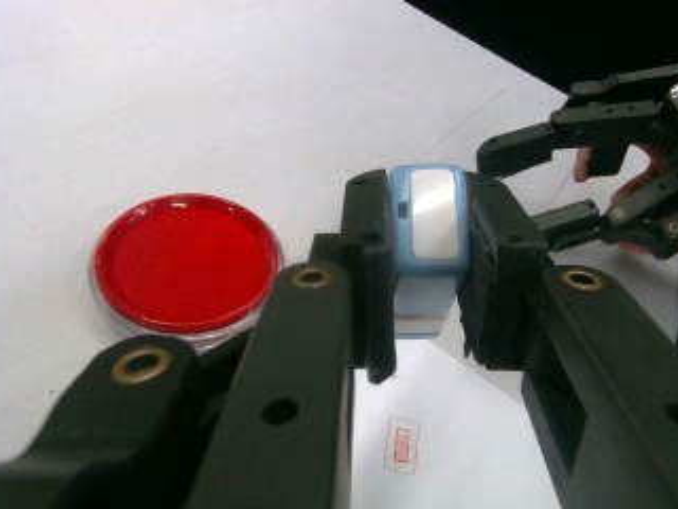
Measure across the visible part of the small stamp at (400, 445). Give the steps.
Physical span ≈ 2.1 cm
Opposite edges: (399, 471), (403, 418)
Apparent span = √((403 − 399)² + (471 − 418)²) = 53 px
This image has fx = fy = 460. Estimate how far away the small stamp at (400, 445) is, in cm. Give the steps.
Depth = focal length × physical span ÷ apparent span = 460 × 2.1 ÷ 53 = 18.2 cm
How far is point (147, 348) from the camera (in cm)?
6.3
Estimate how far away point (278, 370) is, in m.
0.059
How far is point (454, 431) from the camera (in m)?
0.202
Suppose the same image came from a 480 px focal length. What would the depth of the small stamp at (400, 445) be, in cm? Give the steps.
Depth = focal length × physical span ÷ apparent span = 480 × 2.1 ÷ 53 = 19.0 cm
